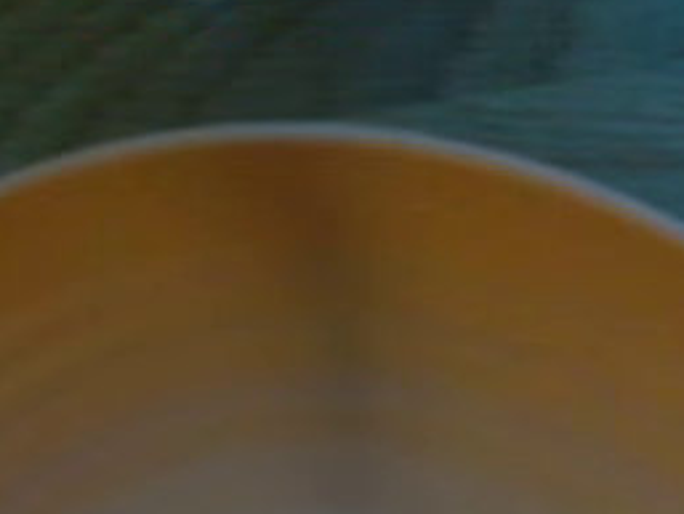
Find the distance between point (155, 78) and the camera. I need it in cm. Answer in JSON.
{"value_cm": 21.5}

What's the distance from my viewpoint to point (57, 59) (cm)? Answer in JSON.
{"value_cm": 22.5}

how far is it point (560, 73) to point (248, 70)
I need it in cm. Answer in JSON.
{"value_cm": 4.2}

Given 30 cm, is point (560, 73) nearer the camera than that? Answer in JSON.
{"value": true}

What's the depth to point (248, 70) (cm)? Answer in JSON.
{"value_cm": 20.7}

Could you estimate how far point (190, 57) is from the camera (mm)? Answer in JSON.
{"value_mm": 213}

